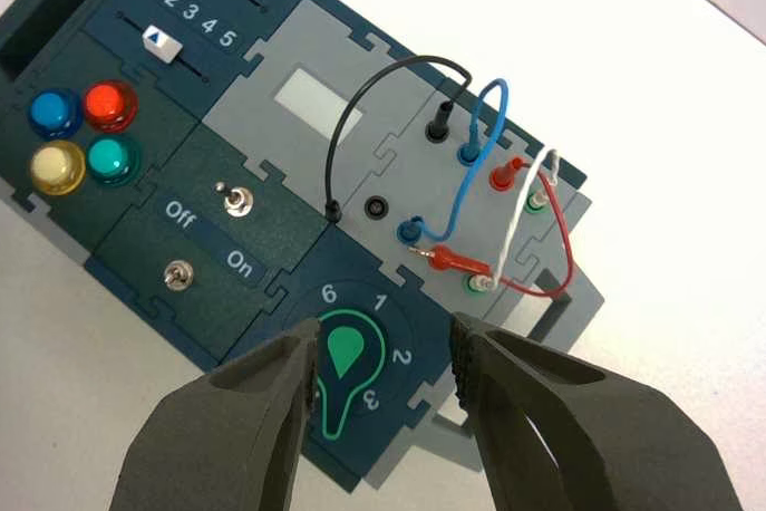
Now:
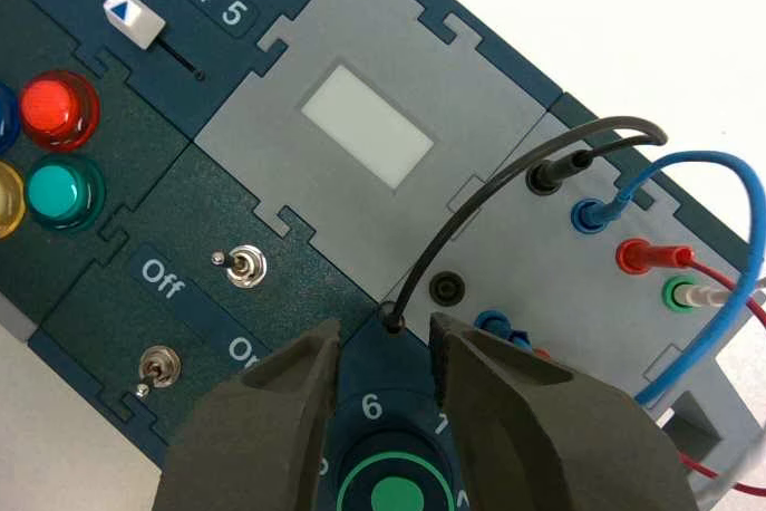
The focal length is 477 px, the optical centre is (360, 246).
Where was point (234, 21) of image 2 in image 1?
[228, 43]
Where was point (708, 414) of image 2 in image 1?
[562, 283]
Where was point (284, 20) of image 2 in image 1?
[261, 41]
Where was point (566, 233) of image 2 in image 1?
[454, 166]
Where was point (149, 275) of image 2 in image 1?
[171, 212]
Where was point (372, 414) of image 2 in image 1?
[329, 299]
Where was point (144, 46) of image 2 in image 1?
[168, 61]
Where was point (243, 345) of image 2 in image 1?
[237, 256]
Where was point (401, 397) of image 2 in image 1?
[350, 287]
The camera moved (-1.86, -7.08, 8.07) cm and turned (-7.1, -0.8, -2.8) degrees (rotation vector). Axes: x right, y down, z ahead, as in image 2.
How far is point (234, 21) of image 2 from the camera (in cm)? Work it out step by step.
In image 1: (228, 43)
Lens distortion: small
With the camera's turn undone = (228, 43) rotated by (7.1, 0.8, 2.8) degrees = (239, -37)
Disparity in y = -37 - 21 = -58 px
Pixels from centre = -37 - 246 = -283 px
Depth = (focal length * move down - pixels from centre * move ahead) / disparity = (477 * (-7.08) - (-283) * 8.07) / (-58) = (-3377.16 - (-2283.81)) / (-58) = -1093.35 / (-58) = 18.9 cm
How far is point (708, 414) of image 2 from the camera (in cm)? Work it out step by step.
In image 1: (562, 283)
Lens distortion: small
With the camera's turn undone = (562, 283) rotated by (7.1, 0.8, 2.8) degrees = (569, 234)
Disparity in y = 234 - 414 = -180 px
Pixels from centre = 234 - 246 = -12 px
Depth = (focal length * move down - pixels from centre * move ahead) / disparity = (477 * (-7.08) - (-12) * 8.07) / (-180) = (-3377.16 - (-96.84)) / (-180) = -3280.32 / (-180) = 18.2 cm
